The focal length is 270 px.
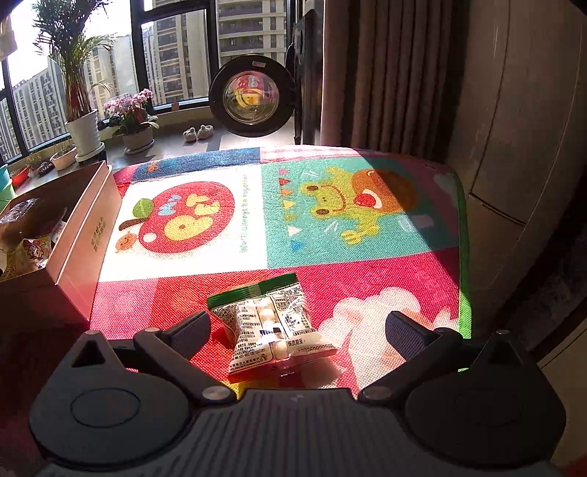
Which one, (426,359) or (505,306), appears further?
(505,306)

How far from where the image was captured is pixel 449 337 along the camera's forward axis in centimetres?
7.9

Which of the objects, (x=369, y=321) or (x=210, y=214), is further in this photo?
(x=210, y=214)

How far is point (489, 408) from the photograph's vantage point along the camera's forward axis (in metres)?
0.04

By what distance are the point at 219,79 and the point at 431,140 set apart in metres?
1.25

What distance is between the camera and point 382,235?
0.26 meters

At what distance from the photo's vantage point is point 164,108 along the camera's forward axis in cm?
201.5

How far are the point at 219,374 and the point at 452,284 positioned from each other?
203 mm

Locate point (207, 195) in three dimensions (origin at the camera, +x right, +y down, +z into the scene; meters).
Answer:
(-0.110, -0.064, 0.318)

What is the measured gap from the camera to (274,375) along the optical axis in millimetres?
154

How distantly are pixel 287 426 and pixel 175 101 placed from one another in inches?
103.27

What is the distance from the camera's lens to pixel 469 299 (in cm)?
19.9

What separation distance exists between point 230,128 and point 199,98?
0.99 metres

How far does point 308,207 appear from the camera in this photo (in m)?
0.30

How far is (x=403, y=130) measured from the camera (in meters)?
0.56

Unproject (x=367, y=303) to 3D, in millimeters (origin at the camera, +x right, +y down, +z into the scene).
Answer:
(54, 43, 206)

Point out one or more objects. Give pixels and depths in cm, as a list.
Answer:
- bright cartoon-printed play mat (367, 257): 24.2 cm
- open pinkish cardboard box (84, 235): 20.4 cm

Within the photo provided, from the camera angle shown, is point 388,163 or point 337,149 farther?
point 337,149
